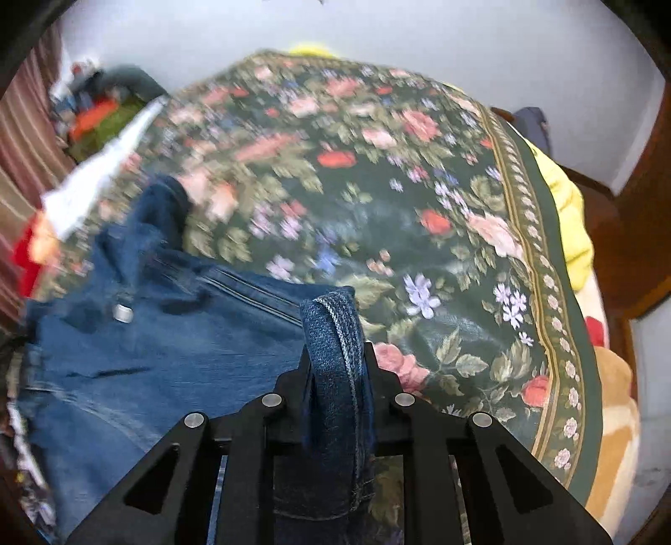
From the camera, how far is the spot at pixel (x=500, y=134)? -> 25.3 centimeters
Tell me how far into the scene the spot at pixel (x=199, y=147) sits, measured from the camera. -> 33.3 centimeters
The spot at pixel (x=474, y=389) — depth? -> 11.6 centimeters
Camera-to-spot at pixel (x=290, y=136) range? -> 21.2 centimeters
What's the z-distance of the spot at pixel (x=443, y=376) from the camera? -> 12.3 centimeters
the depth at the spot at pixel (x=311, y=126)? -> 22.4 centimeters
